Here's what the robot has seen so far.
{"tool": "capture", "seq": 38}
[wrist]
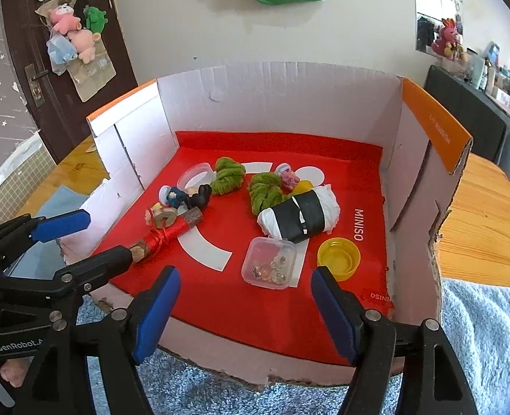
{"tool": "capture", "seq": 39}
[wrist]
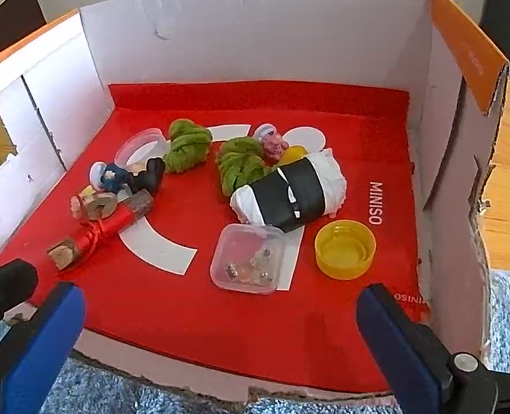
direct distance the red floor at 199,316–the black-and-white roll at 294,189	8 cm.
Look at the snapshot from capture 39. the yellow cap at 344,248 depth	18 cm.
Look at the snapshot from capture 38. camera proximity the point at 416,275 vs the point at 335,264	The point at 416,275.
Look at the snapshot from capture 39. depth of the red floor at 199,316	17 cm.
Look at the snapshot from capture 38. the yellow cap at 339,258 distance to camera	15 cm.
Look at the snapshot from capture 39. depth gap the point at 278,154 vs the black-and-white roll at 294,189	4 cm.
